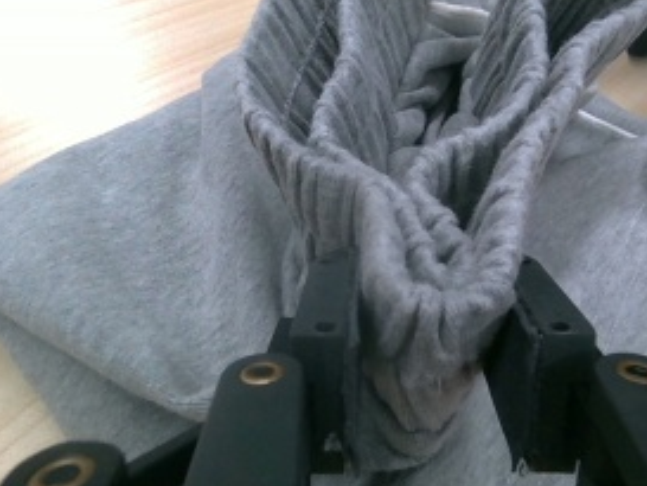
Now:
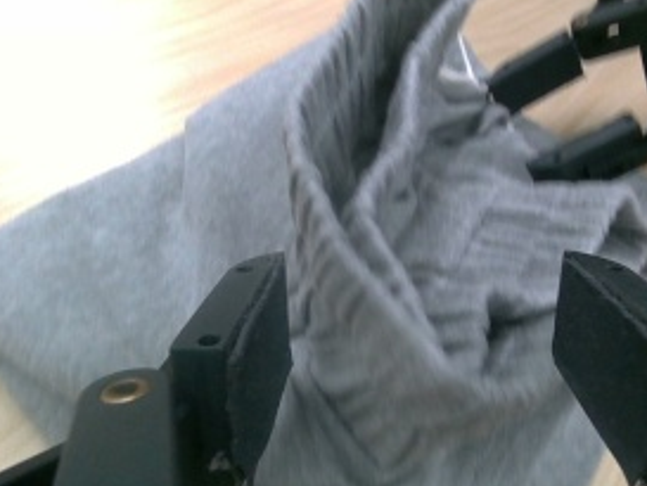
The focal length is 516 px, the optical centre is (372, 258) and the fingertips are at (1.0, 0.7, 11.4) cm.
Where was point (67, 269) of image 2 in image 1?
[74, 226]
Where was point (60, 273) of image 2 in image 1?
[65, 231]
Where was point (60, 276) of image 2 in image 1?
[65, 233]
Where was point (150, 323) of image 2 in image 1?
[164, 286]
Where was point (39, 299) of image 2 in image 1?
[40, 256]
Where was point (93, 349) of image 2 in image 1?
[98, 308]
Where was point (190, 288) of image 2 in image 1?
[209, 250]
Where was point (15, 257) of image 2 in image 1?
[17, 213]
